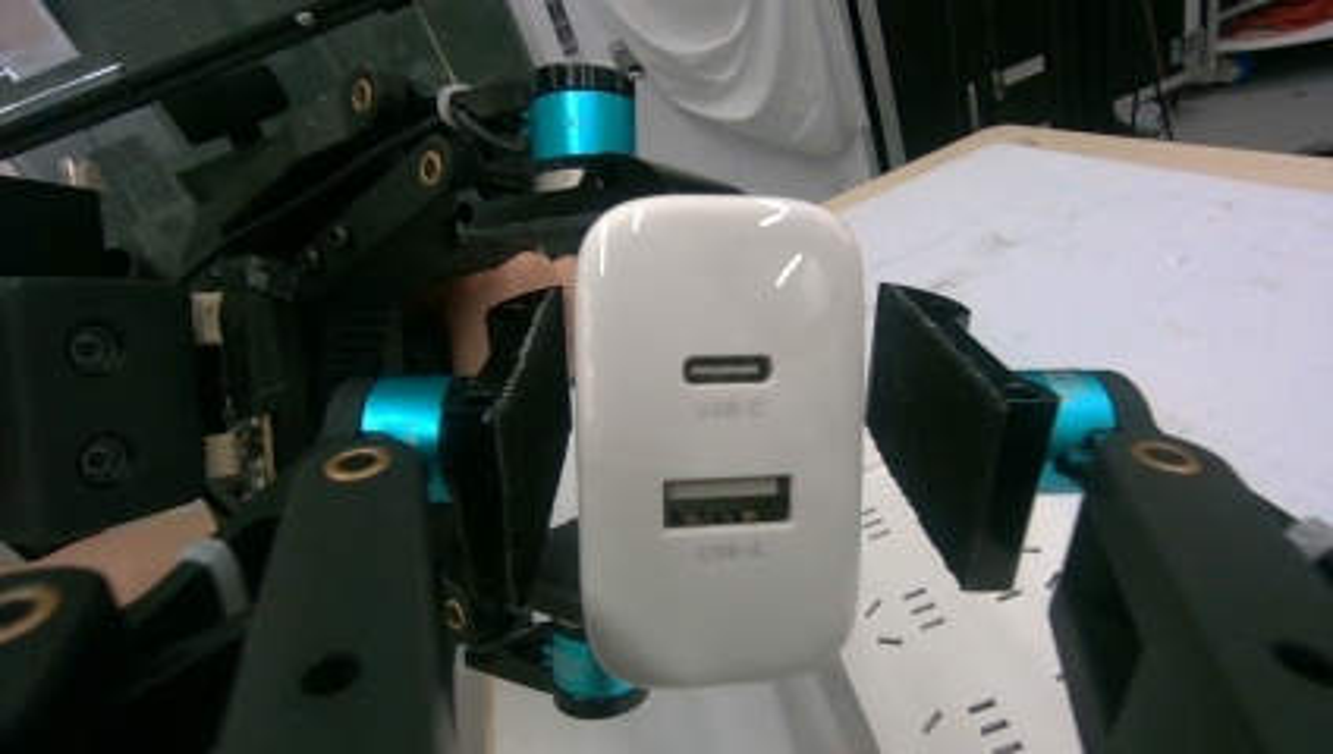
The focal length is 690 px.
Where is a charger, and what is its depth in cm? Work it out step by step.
Pixel: (718, 347)
Endpoints: (719, 196), (719, 683)
Span in pixels = 683 - 196 = 487 px
Physical span ≈ 4.6 cm
Depth = focal length · physical span / span in pixels = 690 · 4.6 / 487 = 6.5 cm
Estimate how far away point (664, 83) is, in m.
1.777
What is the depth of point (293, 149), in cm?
11.7
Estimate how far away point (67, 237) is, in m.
0.113
